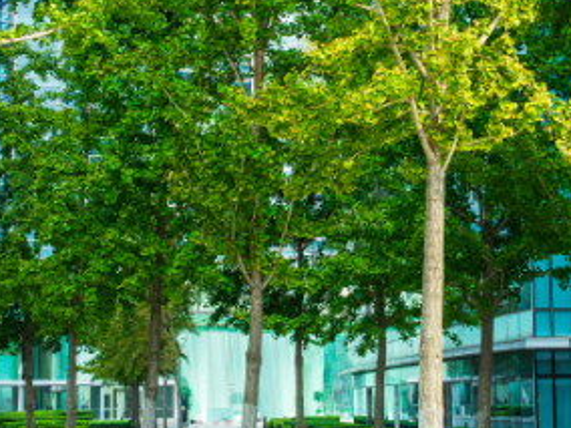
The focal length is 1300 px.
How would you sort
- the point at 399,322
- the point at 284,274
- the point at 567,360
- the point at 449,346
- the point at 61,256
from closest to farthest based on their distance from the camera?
the point at 284,274, the point at 61,256, the point at 399,322, the point at 567,360, the point at 449,346

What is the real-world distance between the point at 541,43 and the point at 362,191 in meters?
6.89

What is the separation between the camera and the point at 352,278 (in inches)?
1032

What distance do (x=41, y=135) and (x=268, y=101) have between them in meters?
12.8

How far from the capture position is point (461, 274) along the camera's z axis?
23.5 m

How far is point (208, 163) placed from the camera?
18867 mm

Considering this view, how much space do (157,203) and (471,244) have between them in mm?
5547

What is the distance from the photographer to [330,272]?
65.2ft

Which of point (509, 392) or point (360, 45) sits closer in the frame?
point (360, 45)

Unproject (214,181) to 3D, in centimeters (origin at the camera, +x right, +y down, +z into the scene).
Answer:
(-104, -47, 1897)

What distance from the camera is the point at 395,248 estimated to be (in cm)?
2382

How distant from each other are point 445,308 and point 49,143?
27.2 ft

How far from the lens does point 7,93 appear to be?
108ft

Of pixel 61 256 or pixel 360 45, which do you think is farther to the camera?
pixel 61 256

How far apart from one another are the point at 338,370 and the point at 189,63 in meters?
55.9

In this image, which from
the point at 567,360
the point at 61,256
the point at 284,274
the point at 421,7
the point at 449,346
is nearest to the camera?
the point at 421,7

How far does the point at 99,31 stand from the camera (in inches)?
639

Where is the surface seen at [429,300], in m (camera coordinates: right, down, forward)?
(1.55, 0.93, 13.89)

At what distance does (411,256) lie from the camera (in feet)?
78.3

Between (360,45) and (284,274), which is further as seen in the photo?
(284,274)

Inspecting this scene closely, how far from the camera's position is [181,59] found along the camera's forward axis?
20.5m

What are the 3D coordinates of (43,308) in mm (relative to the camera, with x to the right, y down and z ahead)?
(-4826, 1887, 25963)

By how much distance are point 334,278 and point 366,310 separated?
14.8 m
